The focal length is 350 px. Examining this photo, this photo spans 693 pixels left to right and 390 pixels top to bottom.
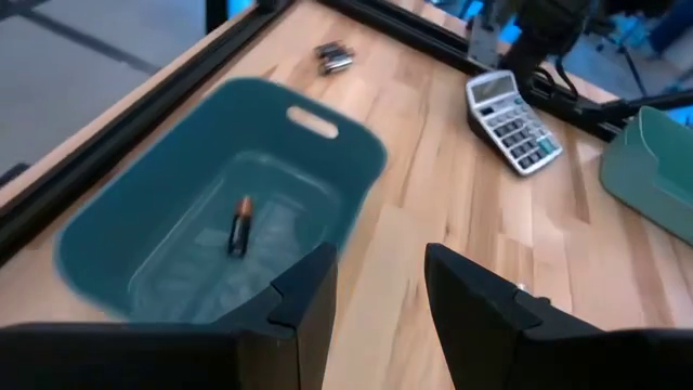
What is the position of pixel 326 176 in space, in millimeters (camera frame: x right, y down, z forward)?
(-22, -23, 336)

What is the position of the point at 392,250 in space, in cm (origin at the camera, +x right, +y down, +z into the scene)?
(4.0, 4.8, 33.1)

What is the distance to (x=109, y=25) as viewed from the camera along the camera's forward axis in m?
1.616

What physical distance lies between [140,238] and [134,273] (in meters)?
0.024

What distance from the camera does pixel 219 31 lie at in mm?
411

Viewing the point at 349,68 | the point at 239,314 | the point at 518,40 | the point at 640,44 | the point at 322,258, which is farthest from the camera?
the point at 640,44

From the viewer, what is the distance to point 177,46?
1.671m

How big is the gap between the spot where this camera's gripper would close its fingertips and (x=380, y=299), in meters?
0.200

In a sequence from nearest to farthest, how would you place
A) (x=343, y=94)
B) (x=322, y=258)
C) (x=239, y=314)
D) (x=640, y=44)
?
(x=239, y=314), (x=322, y=258), (x=343, y=94), (x=640, y=44)

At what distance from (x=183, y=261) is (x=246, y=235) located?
4.9cm

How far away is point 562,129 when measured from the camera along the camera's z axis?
22.12 inches

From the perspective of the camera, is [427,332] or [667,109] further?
[667,109]

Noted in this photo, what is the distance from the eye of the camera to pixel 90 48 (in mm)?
1503

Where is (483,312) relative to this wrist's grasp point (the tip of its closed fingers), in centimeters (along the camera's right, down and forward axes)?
(1.6, 0.3, -4.2)

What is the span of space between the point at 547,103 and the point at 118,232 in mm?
610

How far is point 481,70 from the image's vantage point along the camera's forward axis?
0.560m

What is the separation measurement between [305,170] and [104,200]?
6.84 inches

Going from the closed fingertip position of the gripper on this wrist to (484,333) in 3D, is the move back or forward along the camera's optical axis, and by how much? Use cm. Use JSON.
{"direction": "back", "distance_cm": 4.2}

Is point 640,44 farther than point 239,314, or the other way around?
point 640,44

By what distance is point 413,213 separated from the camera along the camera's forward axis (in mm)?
364

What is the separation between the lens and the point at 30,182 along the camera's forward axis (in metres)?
0.243

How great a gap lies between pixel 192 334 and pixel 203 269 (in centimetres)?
25.1

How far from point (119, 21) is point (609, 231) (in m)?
2.070

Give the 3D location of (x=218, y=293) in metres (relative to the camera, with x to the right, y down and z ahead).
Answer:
(-0.097, 0.069, 0.258)

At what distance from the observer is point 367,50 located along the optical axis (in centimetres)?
52.2

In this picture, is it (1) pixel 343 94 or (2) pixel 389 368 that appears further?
(1) pixel 343 94

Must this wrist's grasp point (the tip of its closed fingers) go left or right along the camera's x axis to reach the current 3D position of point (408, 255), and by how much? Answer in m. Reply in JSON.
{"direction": "right", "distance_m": 0.046}
